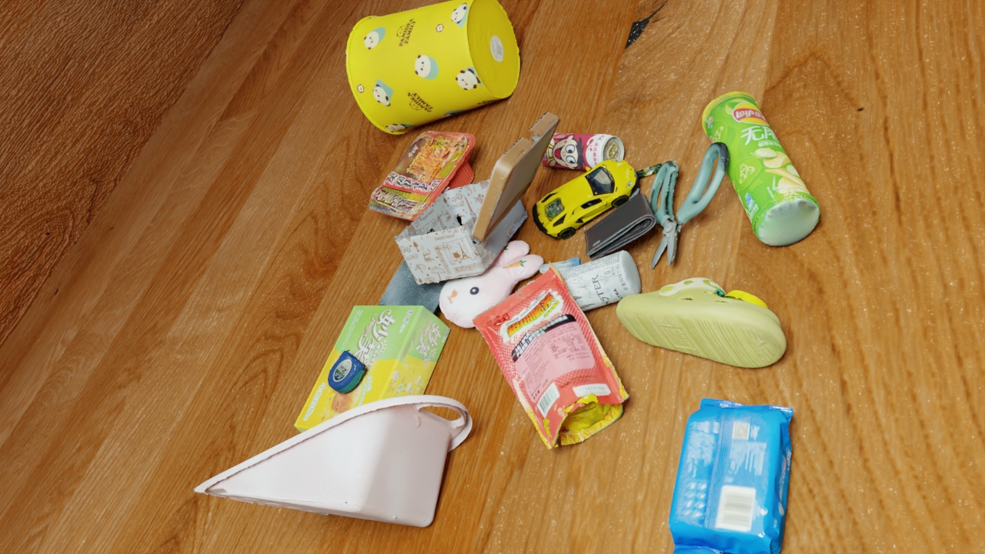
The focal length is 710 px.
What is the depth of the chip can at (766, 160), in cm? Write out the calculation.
Opposite edges: (723, 94), (797, 242)
Physical size across the view: about 19.5 cm
Size in pixels = sqrt((797 - 723)^2 + (242 - 94)^2) = 165 px
Depth = focal length * physical size / size in pixels = 710 * 19.5 / 165 = 83.9 cm
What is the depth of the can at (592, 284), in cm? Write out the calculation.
Opposite edges: (567, 286), (637, 268)
Physical size across the view: about 9.2 cm
Size in pixels = sqrt((637 - 567)^2 + (286 - 268)^2) = 72 px
Depth = focal length * physical size / size in pixels = 710 * 9.2 / 72 = 90.7 cm
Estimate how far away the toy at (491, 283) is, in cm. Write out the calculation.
Opposite edges: (445, 318), (529, 245)
Physical size across the view: about 15.8 cm
Size in pixels = sqrt((529 - 445)^2 + (318 - 245)^2) = 111 px
Depth = focal length * physical size / size in pixels = 710 * 15.8 / 111 = 101.1 cm
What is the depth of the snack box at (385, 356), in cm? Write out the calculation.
Opposite edges: (296, 427), (449, 328)
Physical size across the view: about 26.2 cm
Size in pixels = sqrt((449 - 296)^2 + (427 - 328)^2) = 182 px
Depth = focal length * physical size / size in pixels = 710 * 26.2 / 182 = 102.2 cm
